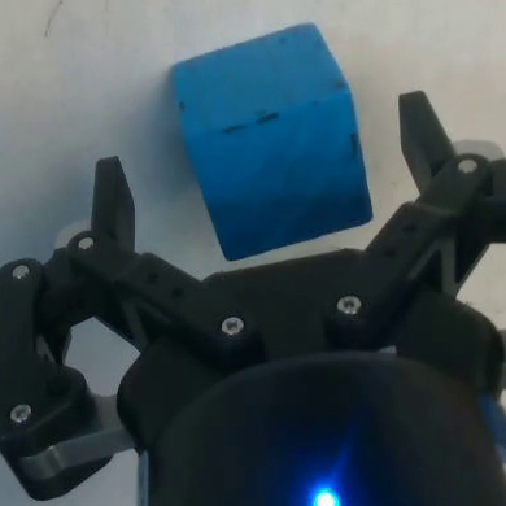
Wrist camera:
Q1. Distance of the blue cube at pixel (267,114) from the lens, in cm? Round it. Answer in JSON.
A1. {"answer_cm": 23}

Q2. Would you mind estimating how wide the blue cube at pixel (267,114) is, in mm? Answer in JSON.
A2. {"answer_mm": 48}

